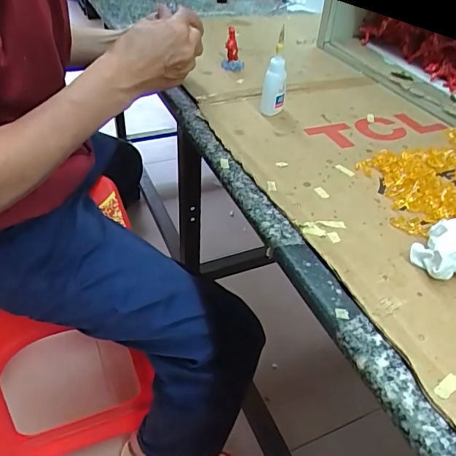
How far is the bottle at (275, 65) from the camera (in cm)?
47.5
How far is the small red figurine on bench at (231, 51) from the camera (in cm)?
58.1
